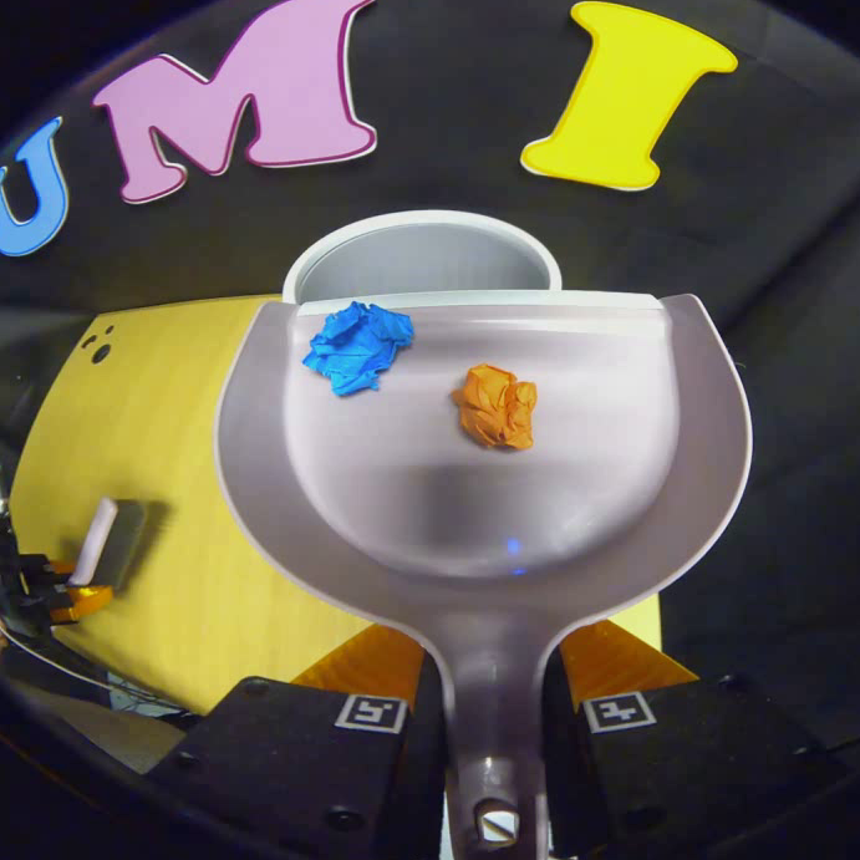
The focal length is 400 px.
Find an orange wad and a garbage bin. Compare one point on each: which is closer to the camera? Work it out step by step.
Orange wad: at (497, 405), depth ≈ 16.5 cm
Garbage bin: at (421, 258), depth ≈ 38.0 cm
Compare the depths: 16.5 < 38.0
Closer to the camera: orange wad
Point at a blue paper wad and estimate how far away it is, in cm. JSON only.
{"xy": [357, 347], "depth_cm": 17.0}
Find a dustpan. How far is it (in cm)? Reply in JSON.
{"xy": [488, 515], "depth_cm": 15.9}
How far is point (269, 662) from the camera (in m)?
0.316
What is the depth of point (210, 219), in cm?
37.5
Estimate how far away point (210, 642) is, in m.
0.312
